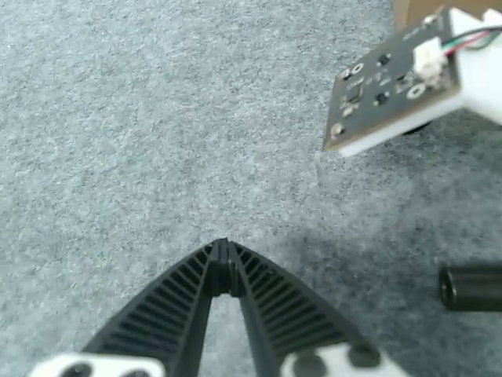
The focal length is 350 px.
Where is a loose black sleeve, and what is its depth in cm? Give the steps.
Location: (471, 288)
Opposite edges: (470, 267), (470, 310)
Apparent span = 310 - 267 = 43 px
Actual span: about 1.7 cm
Depth = focal length * actual span / apparent span = 350 * 1.7 / 43 = 13.8 cm
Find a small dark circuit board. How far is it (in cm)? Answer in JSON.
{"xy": [392, 78], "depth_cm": 13.1}
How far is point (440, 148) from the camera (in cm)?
18.6
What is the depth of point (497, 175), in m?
0.173
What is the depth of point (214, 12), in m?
0.284
